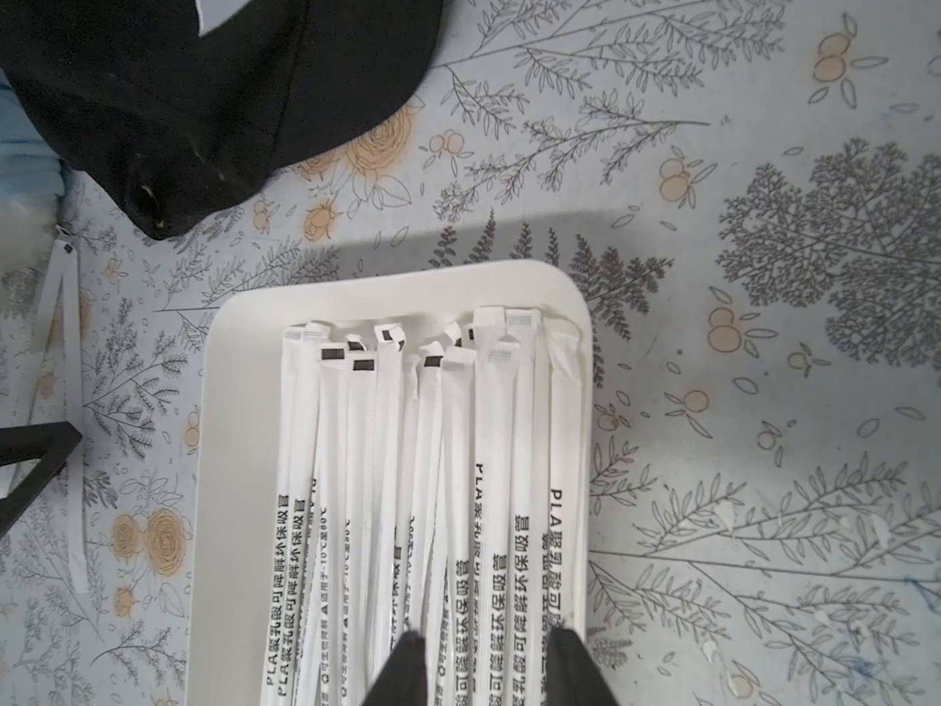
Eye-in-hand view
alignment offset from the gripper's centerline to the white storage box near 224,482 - 13.1 cm to the left, 4.8 cm down.
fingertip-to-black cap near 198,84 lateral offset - 14.3 cm to the left.
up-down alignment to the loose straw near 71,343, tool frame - 2.8 cm down.
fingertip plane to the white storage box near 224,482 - 12.0 cm.
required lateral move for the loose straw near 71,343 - Left.
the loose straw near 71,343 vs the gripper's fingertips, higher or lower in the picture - Higher.
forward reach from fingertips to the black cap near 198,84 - 19.7 cm.
